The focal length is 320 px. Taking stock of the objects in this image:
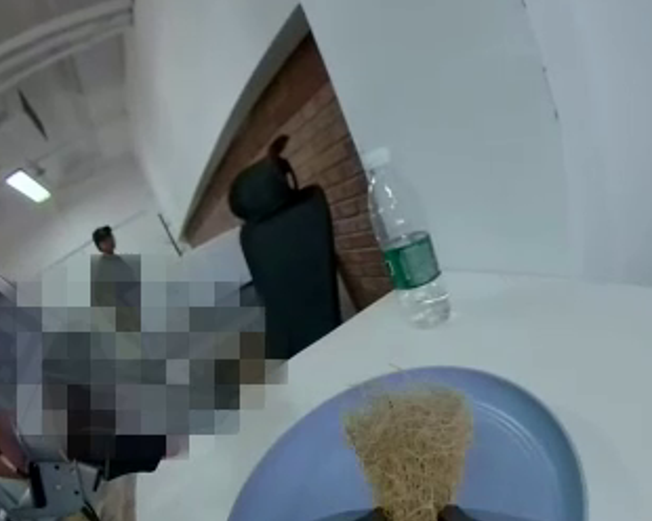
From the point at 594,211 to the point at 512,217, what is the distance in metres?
0.124

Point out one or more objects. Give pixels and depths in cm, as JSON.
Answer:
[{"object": "sponge", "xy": [413, 431], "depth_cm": 8.9}, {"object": "plate", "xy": [524, 440], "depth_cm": 16.3}]

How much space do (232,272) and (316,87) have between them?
0.869m

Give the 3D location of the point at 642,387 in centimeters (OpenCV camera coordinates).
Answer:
(23.8, 8.3, 15.1)

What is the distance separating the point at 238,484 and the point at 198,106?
1759 millimetres

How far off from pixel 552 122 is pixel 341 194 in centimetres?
88.7

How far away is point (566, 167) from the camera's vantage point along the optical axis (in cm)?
32.0

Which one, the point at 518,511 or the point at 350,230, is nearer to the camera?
the point at 518,511

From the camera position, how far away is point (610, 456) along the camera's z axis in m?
0.122

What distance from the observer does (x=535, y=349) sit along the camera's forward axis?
0.844 feet

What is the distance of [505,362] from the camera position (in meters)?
0.262

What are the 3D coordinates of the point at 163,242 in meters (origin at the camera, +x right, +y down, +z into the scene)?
(-2.267, -0.316, 4.565)

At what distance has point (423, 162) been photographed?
20.60 inches

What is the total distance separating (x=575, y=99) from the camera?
0.337 metres

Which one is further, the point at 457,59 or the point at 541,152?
the point at 457,59

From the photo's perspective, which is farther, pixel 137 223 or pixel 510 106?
pixel 137 223

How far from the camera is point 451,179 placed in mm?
487

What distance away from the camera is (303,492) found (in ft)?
0.729
